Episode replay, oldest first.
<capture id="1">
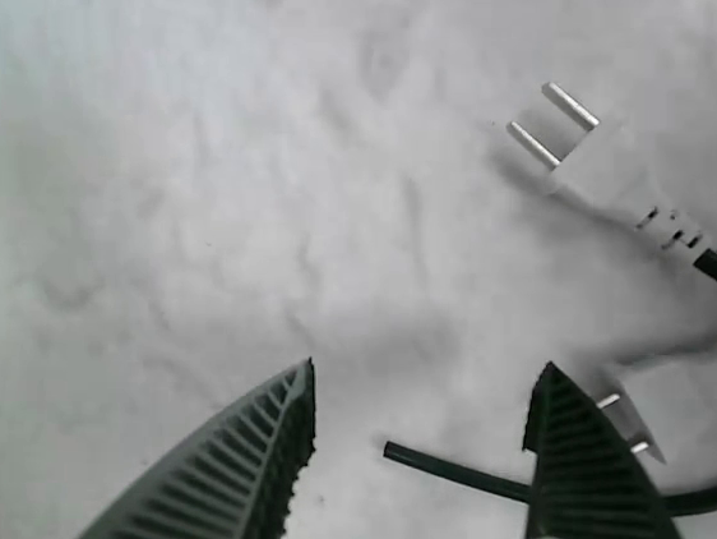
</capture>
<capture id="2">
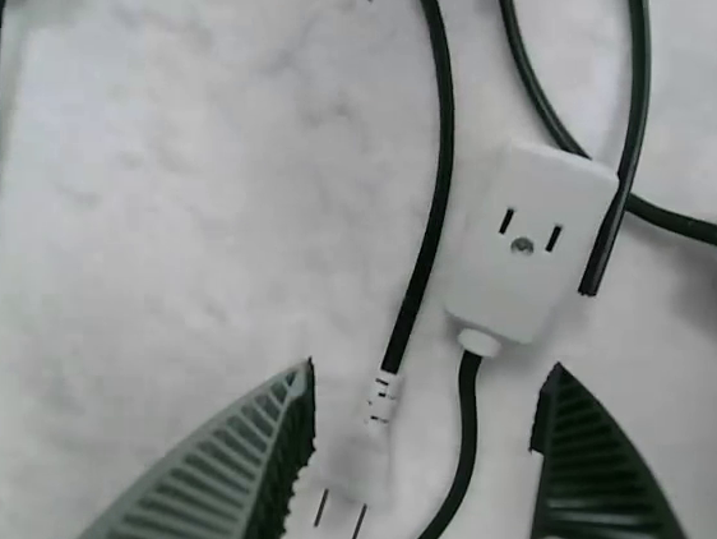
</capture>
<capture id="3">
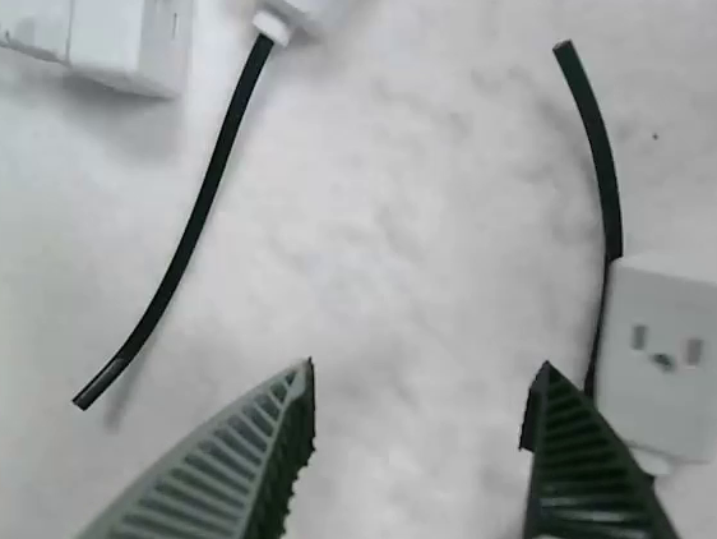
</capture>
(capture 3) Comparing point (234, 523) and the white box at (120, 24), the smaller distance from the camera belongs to point (234, 523).
